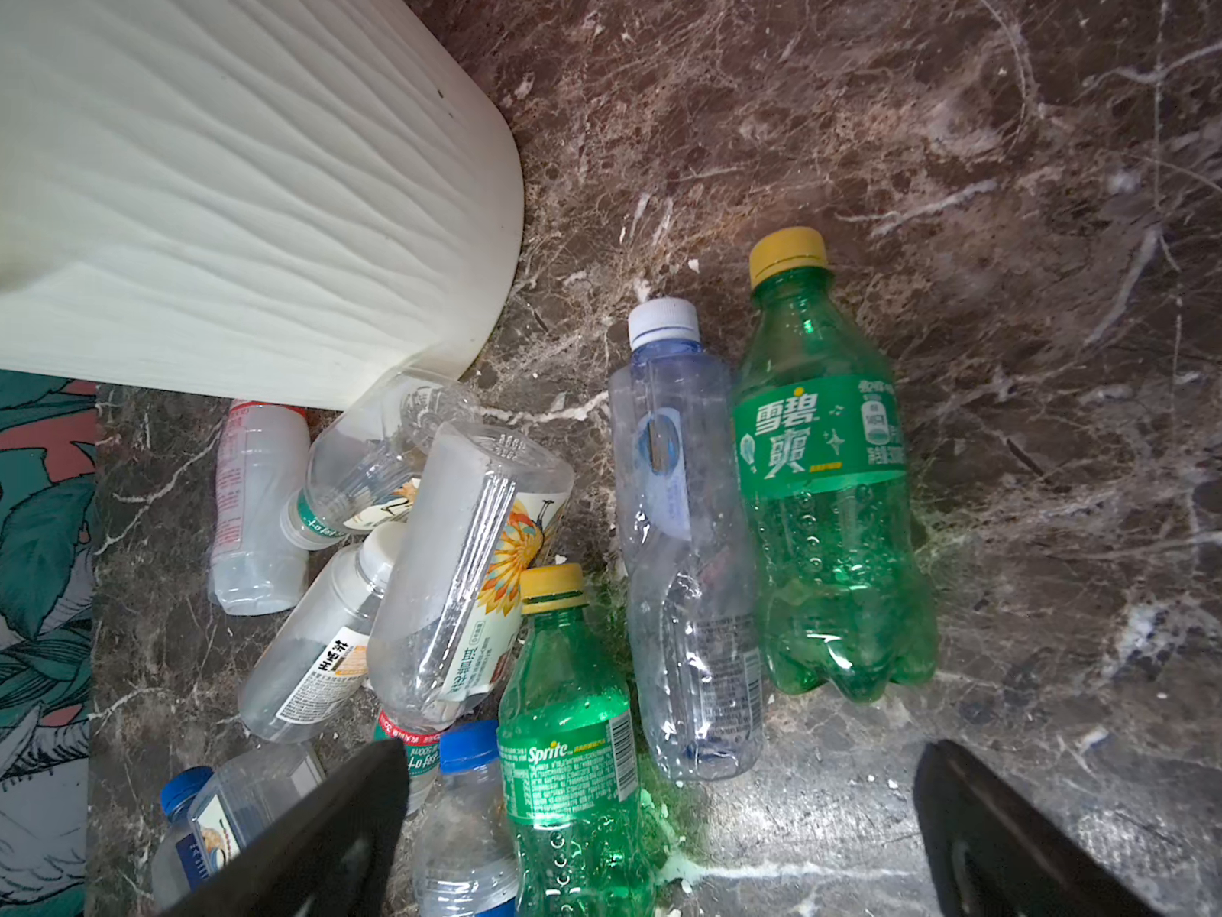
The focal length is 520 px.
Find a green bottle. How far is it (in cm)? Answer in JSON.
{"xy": [845, 613], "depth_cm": 16.6}
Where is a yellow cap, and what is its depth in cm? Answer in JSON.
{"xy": [794, 246], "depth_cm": 19.8}
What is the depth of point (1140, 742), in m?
0.175
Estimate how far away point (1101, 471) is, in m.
0.186
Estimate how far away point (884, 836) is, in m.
0.208
